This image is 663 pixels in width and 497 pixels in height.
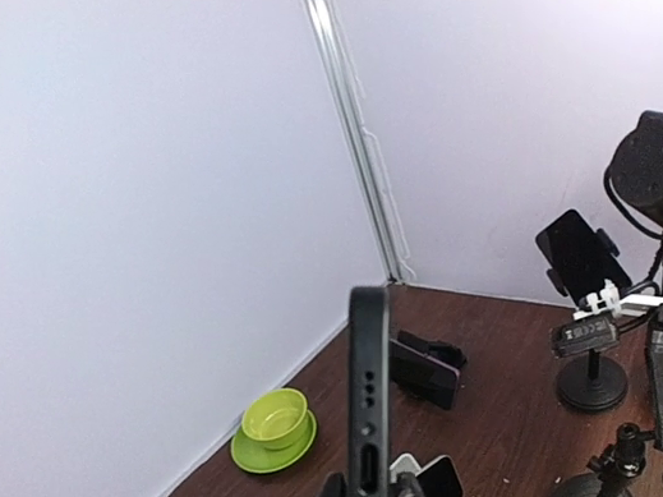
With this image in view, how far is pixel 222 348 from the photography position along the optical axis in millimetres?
733

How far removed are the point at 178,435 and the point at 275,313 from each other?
0.293 meters

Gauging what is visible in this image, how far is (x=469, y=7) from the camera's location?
2.122 ft

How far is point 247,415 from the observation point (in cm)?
66.5

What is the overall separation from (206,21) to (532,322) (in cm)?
80.6

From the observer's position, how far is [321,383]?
0.765 meters

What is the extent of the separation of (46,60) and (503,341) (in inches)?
34.22

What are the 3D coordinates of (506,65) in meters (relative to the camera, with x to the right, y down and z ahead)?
(0.297, -0.321, 0.659)

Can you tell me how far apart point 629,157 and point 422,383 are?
1.607ft

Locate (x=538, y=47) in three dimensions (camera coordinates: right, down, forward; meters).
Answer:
(0.336, -0.338, 0.604)

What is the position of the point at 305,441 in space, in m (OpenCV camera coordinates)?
(-0.044, 0.300, 0.626)

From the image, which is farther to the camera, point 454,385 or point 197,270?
point 197,270

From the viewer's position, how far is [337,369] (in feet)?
2.595

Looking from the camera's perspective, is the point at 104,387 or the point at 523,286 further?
the point at 523,286

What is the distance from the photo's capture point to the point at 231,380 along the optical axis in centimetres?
74.4

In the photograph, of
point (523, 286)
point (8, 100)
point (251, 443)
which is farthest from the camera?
point (523, 286)

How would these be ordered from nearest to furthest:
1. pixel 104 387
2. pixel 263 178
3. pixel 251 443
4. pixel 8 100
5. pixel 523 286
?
pixel 8 100, pixel 104 387, pixel 251 443, pixel 263 178, pixel 523 286

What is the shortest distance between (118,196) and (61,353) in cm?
24.7

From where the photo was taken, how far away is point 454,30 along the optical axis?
0.689 m

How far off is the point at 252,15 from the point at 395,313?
26.49 inches

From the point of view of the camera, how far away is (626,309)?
25.4 centimetres

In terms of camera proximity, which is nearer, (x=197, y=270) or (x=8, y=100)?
(x=8, y=100)

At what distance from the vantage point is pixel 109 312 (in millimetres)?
589
